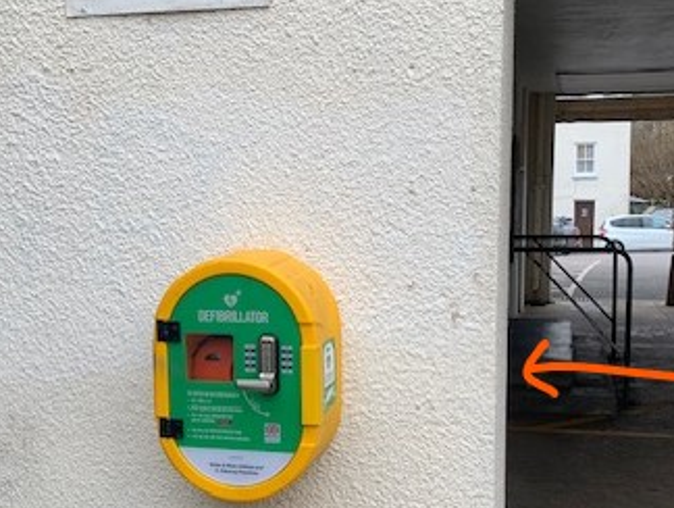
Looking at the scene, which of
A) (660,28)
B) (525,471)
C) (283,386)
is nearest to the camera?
(283,386)

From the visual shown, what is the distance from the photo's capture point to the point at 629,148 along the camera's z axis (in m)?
38.0

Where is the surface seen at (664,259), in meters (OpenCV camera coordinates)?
(8.06, 0.15, 23.96)

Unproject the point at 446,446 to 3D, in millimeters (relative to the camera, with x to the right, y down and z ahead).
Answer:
(289, 510, 2528)

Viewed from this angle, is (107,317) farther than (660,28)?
No

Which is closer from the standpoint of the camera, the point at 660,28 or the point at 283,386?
the point at 283,386

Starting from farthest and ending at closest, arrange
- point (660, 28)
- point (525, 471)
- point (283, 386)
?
point (660, 28)
point (525, 471)
point (283, 386)

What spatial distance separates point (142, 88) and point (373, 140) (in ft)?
2.20

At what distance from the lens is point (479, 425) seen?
2497 millimetres

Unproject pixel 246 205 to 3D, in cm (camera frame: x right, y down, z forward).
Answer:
(-25, -13, 264)

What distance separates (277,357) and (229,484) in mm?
382

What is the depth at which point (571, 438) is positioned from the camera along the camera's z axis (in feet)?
20.4

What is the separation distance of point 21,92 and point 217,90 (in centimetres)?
60

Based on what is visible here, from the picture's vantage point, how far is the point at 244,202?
2636 millimetres

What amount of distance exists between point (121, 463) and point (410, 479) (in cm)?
85

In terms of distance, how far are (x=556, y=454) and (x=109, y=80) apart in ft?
13.3

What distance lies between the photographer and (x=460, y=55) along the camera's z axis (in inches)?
97.2

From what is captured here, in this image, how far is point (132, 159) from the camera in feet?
8.88

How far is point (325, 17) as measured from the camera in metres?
2.56

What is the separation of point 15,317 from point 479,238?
1.37 m

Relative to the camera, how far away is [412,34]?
250cm

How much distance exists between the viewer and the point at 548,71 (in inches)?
417
